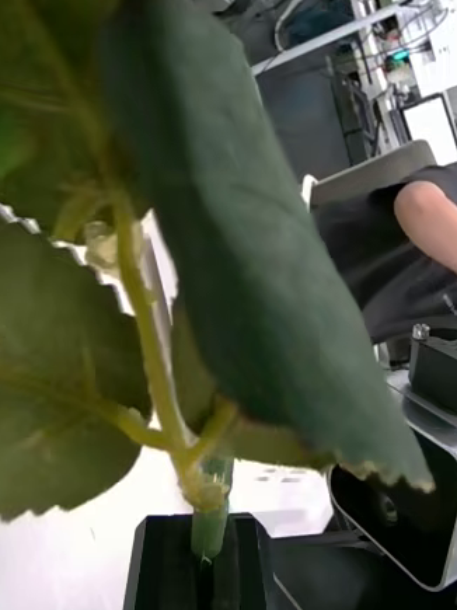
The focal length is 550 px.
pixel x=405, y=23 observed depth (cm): 232.8
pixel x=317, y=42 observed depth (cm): 260.6
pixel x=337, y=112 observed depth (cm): 434.6
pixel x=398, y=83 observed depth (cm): 296.0
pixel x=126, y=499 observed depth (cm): 52.2
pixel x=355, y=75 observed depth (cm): 428.8
